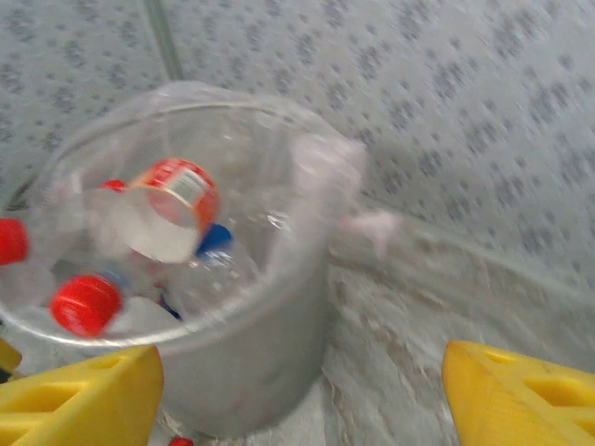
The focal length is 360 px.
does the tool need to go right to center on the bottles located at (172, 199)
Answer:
no
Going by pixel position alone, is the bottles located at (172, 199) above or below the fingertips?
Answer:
The bottles located at (172, 199) appears above the fingertips in the image.
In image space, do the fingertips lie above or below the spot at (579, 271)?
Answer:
The fingertips appear below the spot at (579, 271) in the 2D image.
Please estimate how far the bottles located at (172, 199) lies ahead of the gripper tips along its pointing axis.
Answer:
6.0 inches along the approach axis.
